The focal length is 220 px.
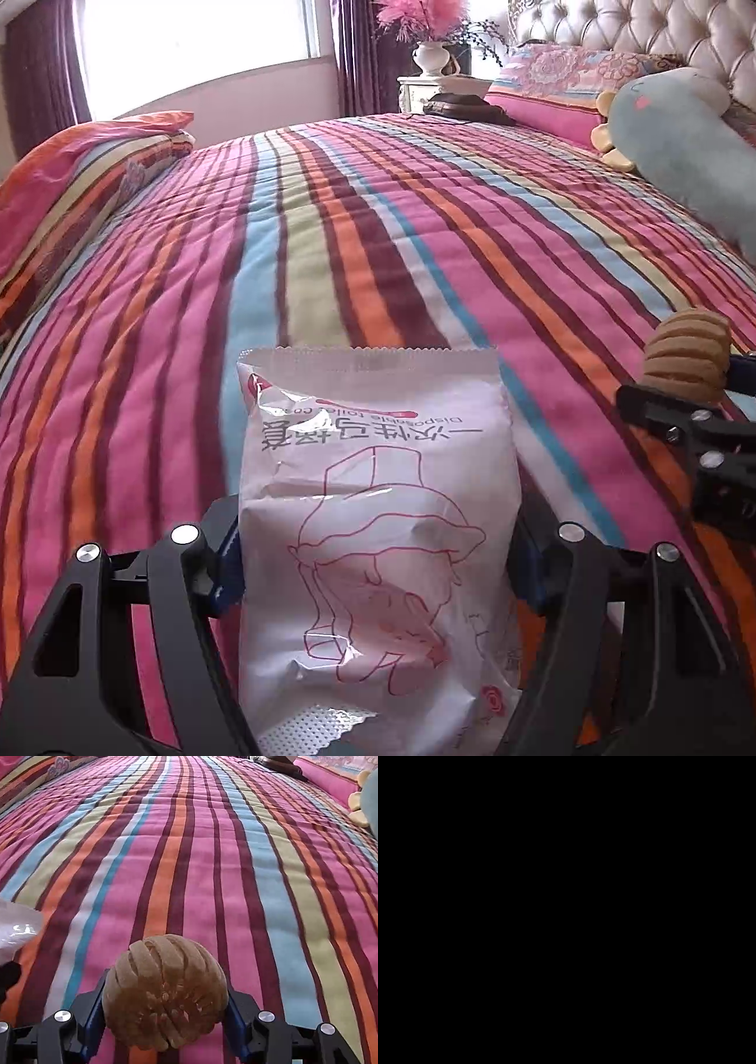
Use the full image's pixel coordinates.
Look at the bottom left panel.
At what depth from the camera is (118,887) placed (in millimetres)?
189

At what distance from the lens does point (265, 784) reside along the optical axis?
533mm

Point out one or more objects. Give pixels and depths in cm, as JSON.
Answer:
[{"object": "bedspread", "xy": [196, 845], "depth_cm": 24.2}, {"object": "round tan ribbed bun-like ball", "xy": [164, 992], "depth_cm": 8.0}]

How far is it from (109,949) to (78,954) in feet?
0.076

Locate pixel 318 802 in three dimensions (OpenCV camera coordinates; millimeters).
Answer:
(380, -307, 493)

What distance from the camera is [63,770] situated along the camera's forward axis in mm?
588

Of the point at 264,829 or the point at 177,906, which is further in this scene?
the point at 264,829

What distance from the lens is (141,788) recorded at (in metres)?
0.404

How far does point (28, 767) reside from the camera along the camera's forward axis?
0.408 meters

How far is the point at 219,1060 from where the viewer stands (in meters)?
0.101

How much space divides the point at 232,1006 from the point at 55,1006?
0.109 metres

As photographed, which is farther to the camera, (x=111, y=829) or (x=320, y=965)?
(x=111, y=829)

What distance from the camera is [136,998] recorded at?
0.078 m

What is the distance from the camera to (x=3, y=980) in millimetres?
86

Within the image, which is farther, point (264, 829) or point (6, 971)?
point (264, 829)

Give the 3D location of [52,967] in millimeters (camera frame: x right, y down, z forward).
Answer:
(-96, 40, 130)

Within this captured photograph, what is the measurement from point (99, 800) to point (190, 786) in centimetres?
20.0
